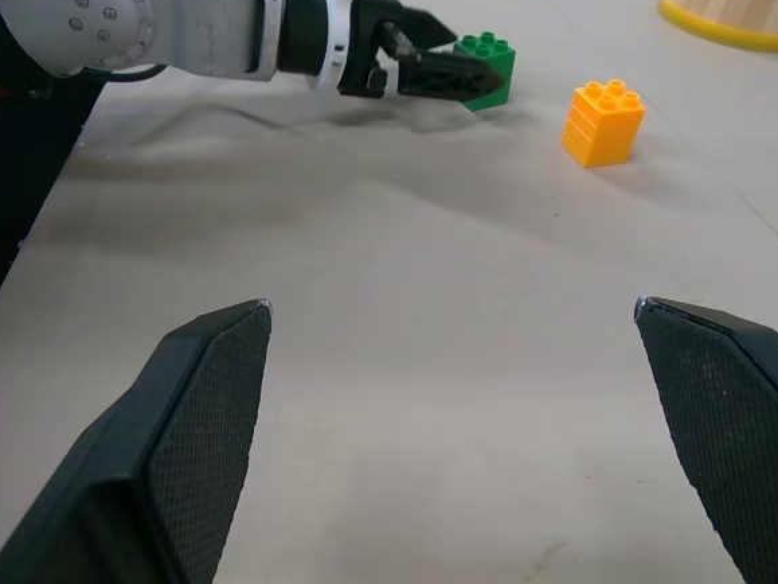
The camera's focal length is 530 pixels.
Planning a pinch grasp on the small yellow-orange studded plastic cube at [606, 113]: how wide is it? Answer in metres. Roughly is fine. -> 0.04 m
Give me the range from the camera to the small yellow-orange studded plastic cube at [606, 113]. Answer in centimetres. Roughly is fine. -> 31 cm
